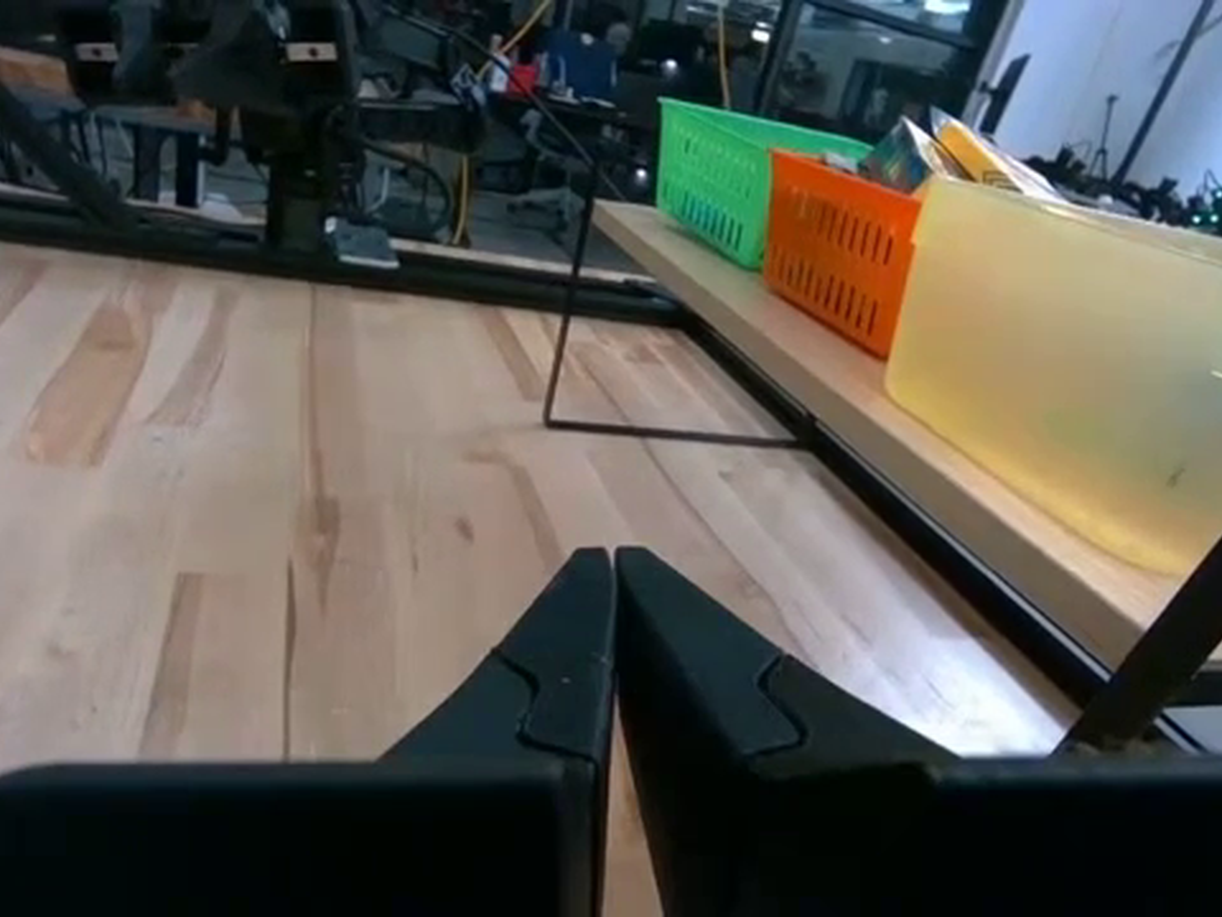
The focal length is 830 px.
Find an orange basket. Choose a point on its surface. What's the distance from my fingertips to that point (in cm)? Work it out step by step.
Where the fingertips would meet: pixel (632, 600), depth ≈ 10.9 cm
Orange basket: pixel (841, 220), depth ≈ 31.5 cm
Ahead = object depth − fingertip depth = 31.5 − 10.9 = 20.6 cm
Right of the fingertips ≈ 10.0 cm
Down from the fingertips ≈ -11.0 cm
Total distance = √(ahead² + right² + down²) = √(20.6² + 10.0² + (-11.0)²) = 25.4 cm
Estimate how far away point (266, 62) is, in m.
0.511
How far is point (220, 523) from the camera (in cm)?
37.6
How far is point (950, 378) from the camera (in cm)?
24.2
